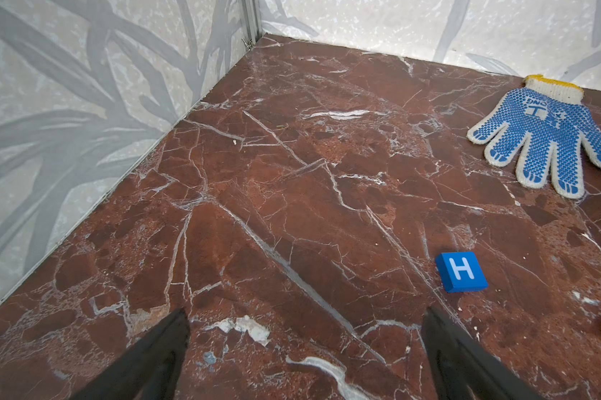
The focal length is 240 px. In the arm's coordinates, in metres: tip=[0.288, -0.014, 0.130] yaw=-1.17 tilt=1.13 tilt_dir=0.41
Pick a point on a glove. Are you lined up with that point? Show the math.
Glove: pixel (540, 119)
Spot straight below the gripper: (301, 355)
Offset right in the picture: about 0.329 m
Offset up in the picture: about 0.251 m
Picture right, in the arm's axes = (cos(yaw), sin(yaw)) = (cos(-1.17), sin(-1.17)) = (0.390, -0.921)
Picture up, in the arm's axes = (-sin(yaw), cos(yaw)) = (0.921, 0.390)
Move = offset right * picture right + offset up * picture up = 0.329 * (0.390, -0.921) + 0.251 * (0.921, 0.390) = (0.359, -0.205) m
Goal = tip + move = (0.288, -0.014) + (0.359, -0.205) = (0.647, -0.219) m
Length of the move = sqrt(0.359^2 + (-0.205)^2) = 0.413 m
Lined up (within 0.02 m)? 0.413 >= 0.02, so no
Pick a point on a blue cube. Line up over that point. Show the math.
Blue cube: pixel (461, 275)
Spot straight below the gripper: (301, 355)
Offset right in the picture: about 0.138 m
Offset up in the picture: about 0.052 m
Picture right, in the arm's axes = (cos(yaw), sin(yaw)) = (cos(-1.17), sin(-1.17)) = (0.390, -0.921)
Picture up, in the arm's axes = (-sin(yaw), cos(yaw)) = (0.921, 0.390)
Move = offset right * picture right + offset up * picture up = 0.138 * (0.390, -0.921) + 0.052 * (0.921, 0.390) = (0.102, -0.107) m
Goal = tip + move = (0.288, -0.014) + (0.102, -0.107) = (0.390, -0.121) m
Length of the move = sqrt(0.102^2 + (-0.107)^2) = 0.148 m
Lined up already (within 0.02 m)? 0.148 >= 0.02, so no
